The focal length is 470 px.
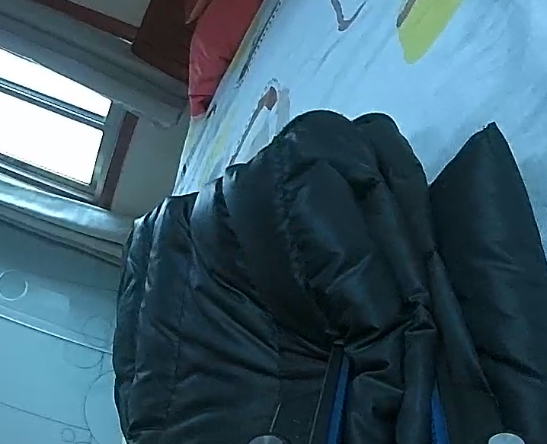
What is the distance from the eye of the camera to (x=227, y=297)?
13.7 cm

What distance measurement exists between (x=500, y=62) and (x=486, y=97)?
1.7cm

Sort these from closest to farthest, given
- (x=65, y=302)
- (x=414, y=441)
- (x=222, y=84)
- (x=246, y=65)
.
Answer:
(x=414, y=441), (x=246, y=65), (x=222, y=84), (x=65, y=302)

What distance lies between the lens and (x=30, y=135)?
2.462 metres

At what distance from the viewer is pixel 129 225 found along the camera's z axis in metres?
2.606

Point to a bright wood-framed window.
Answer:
(4, 87)

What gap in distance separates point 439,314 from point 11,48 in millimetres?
2171

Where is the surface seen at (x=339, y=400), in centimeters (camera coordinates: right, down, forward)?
(1.3, 3.8, 9.4)

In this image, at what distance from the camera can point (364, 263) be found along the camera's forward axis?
118 millimetres

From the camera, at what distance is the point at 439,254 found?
0.123 m

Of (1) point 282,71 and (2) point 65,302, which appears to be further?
(2) point 65,302

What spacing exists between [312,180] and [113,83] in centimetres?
197.3

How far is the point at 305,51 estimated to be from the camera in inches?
19.33

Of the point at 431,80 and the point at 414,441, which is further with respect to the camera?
the point at 431,80

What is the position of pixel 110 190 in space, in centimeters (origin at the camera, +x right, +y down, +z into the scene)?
(-93.0, -17.6, 254.6)

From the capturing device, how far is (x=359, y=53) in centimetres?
32.9

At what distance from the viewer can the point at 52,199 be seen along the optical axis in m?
2.514

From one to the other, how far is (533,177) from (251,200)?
90mm
